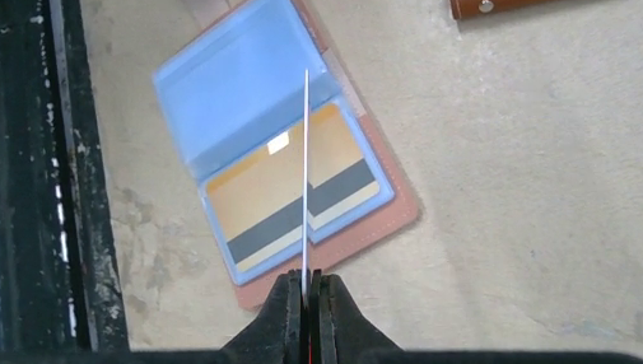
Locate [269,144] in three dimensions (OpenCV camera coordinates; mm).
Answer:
(-27, -20, 290)

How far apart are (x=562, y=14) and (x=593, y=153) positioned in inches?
2.63

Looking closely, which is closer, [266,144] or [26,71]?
[266,144]

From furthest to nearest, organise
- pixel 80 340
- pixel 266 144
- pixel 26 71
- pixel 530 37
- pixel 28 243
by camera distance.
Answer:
pixel 26 71
pixel 28 243
pixel 80 340
pixel 266 144
pixel 530 37

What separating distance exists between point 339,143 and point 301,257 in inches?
2.38

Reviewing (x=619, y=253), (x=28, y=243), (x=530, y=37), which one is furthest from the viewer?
(x=28, y=243)

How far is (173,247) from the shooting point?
0.318m

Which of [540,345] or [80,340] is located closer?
[540,345]

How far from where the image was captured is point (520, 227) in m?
0.246

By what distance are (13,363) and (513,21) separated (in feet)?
0.876

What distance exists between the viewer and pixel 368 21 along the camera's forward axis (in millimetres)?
290

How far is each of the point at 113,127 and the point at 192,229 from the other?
0.303 ft

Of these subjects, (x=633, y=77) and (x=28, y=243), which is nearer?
(x=633, y=77)

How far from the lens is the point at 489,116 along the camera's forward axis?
258 millimetres

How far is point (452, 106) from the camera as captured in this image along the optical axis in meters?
0.266

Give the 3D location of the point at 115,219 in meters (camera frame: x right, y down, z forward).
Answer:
(-0.126, 0.023, 0.338)

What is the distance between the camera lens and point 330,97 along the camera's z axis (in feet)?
0.923

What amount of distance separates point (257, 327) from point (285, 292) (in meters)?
0.022

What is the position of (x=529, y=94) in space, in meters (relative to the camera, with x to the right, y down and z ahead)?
(0.095, -0.040, 0.253)

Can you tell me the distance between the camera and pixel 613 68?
24.1 centimetres

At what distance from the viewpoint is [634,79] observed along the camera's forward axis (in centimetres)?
23.7

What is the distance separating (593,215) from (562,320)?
0.046 meters

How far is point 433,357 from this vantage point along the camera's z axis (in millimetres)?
34
